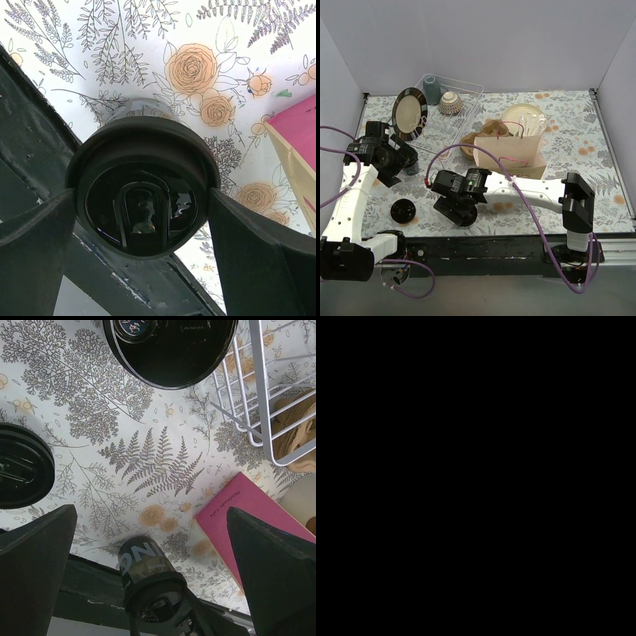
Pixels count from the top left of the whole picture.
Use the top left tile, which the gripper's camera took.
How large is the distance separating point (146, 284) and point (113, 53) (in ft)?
0.917

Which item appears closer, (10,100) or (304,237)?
(304,237)

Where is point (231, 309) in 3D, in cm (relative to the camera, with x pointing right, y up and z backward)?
(3.0, -6.2, -10.9)

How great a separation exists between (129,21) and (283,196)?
8.67 inches

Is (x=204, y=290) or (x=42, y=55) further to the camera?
(x=204, y=290)

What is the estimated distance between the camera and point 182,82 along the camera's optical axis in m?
0.219

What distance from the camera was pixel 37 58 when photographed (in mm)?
205

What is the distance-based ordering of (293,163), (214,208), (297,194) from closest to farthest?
(214,208) → (293,163) → (297,194)

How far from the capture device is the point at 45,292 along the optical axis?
10.1cm

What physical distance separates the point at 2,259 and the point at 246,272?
7.7cm

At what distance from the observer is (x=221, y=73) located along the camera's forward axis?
8.55 inches

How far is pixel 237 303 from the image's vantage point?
0.103 metres

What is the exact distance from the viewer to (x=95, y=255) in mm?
310

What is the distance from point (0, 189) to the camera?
261 millimetres

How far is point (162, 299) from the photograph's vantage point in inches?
14.07

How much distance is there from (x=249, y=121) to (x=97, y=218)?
15.9 cm

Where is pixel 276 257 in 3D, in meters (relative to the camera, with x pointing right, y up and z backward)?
(0.032, -0.027, -0.073)

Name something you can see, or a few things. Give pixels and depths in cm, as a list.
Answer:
- black lid (142, 171): 13.3 cm
